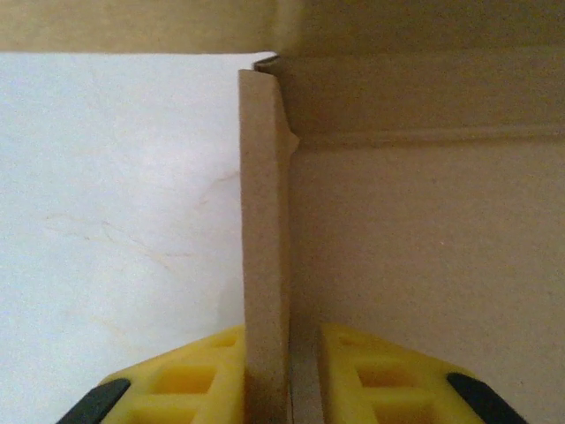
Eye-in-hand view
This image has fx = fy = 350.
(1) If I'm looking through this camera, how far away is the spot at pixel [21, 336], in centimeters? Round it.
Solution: 12 centimeters
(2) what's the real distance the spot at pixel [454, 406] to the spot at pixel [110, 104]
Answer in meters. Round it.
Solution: 0.13 meters
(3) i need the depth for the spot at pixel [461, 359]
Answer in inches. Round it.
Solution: 4 inches
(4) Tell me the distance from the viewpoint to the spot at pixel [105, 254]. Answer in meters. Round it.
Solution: 0.12 meters
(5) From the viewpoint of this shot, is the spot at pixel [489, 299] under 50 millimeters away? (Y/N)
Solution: N
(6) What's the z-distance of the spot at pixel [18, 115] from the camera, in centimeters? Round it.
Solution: 13 centimeters
